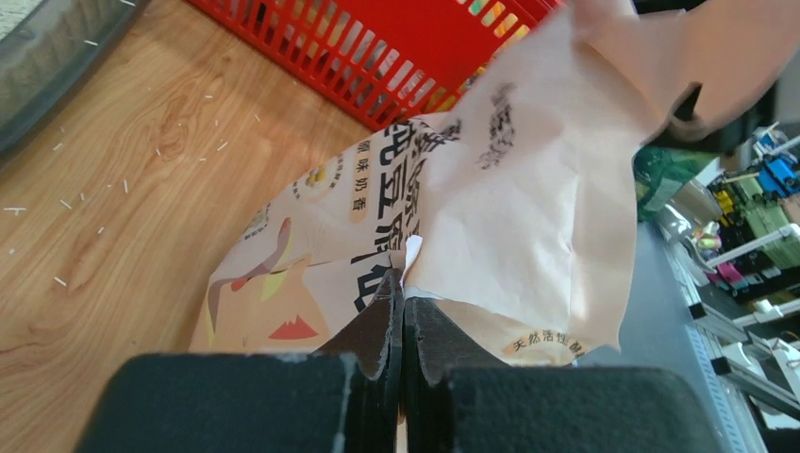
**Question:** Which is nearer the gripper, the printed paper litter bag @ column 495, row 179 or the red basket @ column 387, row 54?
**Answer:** the printed paper litter bag

